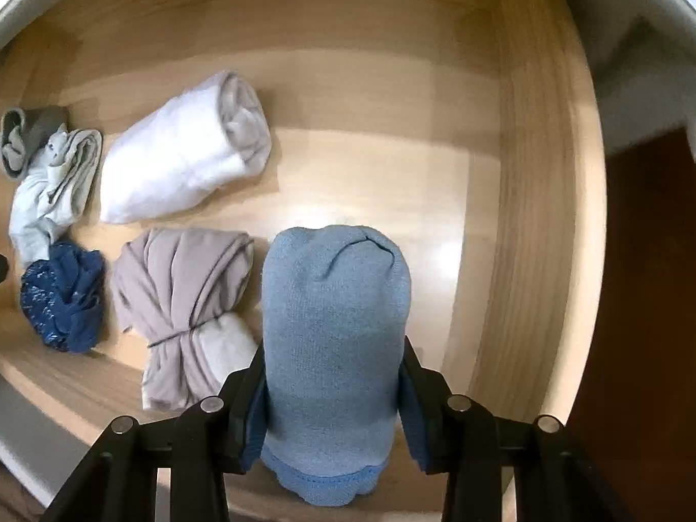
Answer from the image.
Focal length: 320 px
Prompt: In a mirror-image copy of this photo, is the light blue towelling roll near column 334, row 284 to the right or left of the white roll near column 209, row 138?
Response: Left

Prompt: Which statement about distance from the camera is true: the light blue towelling roll near column 334, row 284 is nearer or the white roll near column 209, row 138 is nearer?
Response: The light blue towelling roll is nearer

Prompt: Which of the light blue towelling roll near column 334, row 284 or the white roll near column 209, row 138 could a straight wire from the camera reach only using the longer length?
Response: The white roll

Prompt: Is it true that the white roll near column 209, row 138 is anywhere but the right half of the image?
Response: Yes

